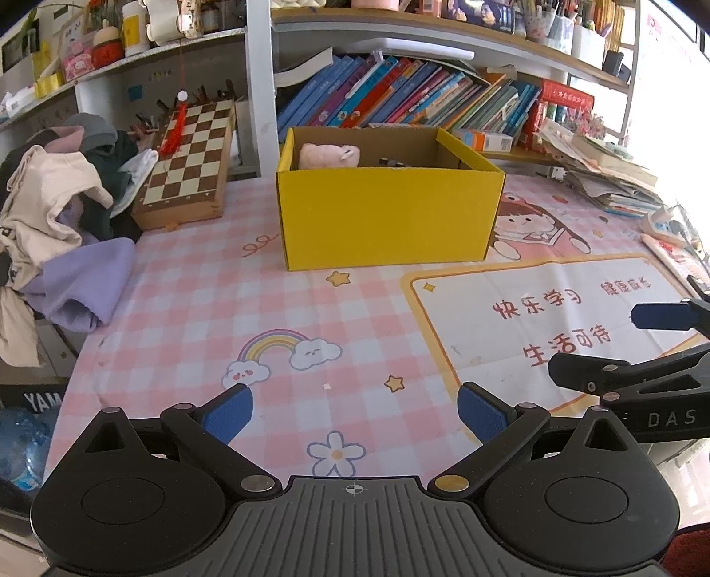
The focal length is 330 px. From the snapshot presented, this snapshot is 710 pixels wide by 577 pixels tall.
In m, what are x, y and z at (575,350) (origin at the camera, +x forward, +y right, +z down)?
(0.282, 0.223, 0.045)

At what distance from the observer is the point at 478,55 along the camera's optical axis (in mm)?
663

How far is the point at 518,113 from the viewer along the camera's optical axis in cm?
65.2

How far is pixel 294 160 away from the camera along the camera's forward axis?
1.459ft

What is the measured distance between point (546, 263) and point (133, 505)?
47.3 centimetres

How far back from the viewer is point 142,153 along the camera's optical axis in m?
0.45

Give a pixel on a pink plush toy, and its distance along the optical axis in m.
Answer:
(329, 156), 0.395 m

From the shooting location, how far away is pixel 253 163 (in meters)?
0.63

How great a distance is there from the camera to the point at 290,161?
0.36m

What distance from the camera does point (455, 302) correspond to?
1.096 feet

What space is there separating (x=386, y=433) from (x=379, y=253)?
20.3 centimetres

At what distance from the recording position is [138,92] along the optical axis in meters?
0.61

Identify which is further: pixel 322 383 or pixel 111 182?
pixel 111 182

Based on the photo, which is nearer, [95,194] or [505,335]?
[505,335]

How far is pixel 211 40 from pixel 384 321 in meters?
0.82

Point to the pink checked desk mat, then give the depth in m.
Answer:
(187, 302), 0.329 m

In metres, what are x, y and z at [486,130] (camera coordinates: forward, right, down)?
(0.675, 0.315, -0.425)

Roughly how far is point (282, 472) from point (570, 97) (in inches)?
41.01
